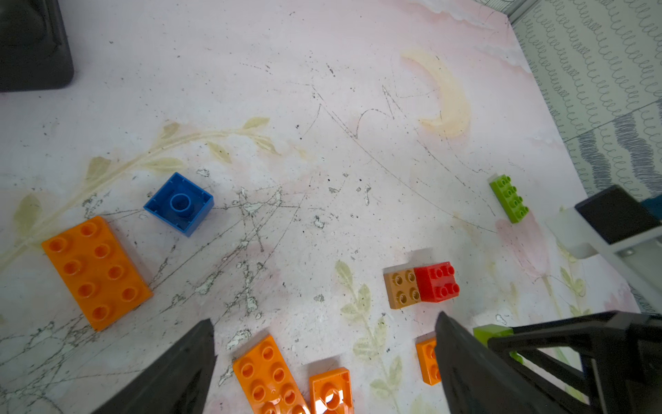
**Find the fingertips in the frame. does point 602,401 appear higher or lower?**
Lower.

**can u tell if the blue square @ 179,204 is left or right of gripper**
Left.

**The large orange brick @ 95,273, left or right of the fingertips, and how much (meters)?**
Left by 0.148 m.

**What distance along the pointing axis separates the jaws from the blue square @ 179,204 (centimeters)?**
9.5 cm.

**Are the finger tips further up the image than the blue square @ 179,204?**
No.

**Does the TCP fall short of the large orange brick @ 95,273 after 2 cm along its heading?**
Yes.

